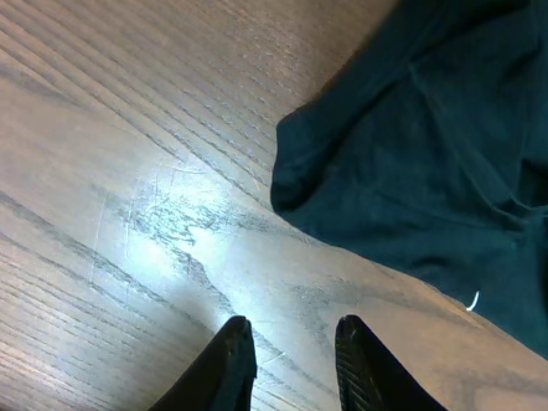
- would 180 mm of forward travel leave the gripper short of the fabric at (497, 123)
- no
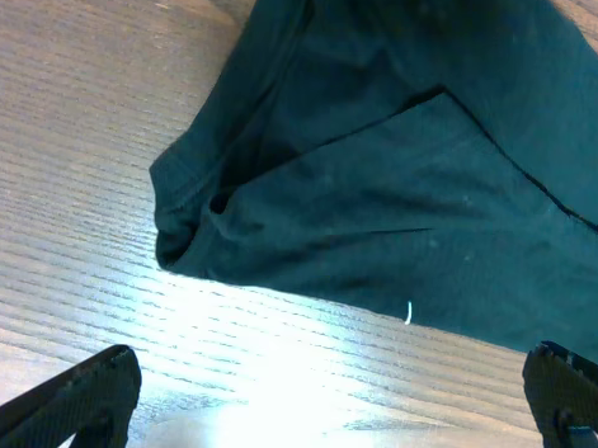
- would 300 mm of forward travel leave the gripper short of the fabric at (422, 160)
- no
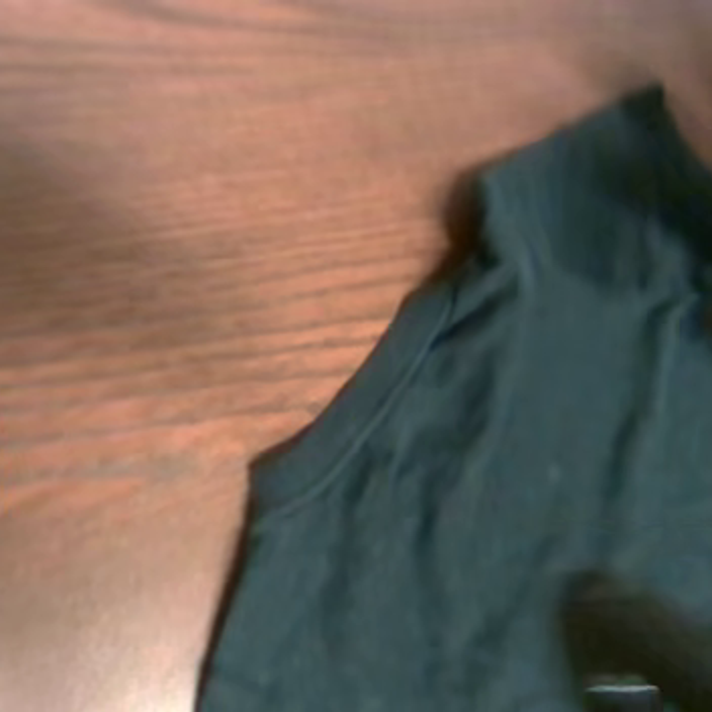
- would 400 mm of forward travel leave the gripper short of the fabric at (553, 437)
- no
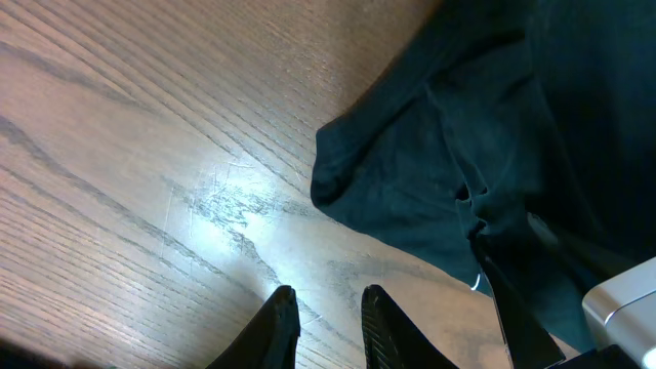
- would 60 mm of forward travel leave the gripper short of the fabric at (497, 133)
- yes
